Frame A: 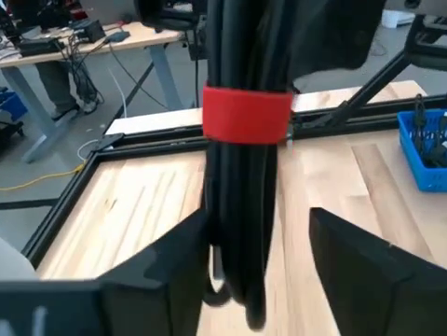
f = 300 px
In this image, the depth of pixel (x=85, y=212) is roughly 22.2 in.
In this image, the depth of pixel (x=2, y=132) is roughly 107.2 in.
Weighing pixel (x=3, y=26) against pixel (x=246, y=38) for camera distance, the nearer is pixel (x=246, y=38).
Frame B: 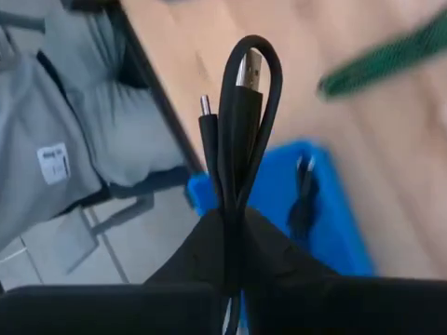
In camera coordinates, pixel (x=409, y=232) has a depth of 9.0 in.
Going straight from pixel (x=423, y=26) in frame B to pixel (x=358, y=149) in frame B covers 3.3 in.
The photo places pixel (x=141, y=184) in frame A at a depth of 23.4 in.
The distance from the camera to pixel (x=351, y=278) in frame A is 3.0 in.
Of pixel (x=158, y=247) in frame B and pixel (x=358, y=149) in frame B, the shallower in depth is pixel (x=358, y=149) in frame B.
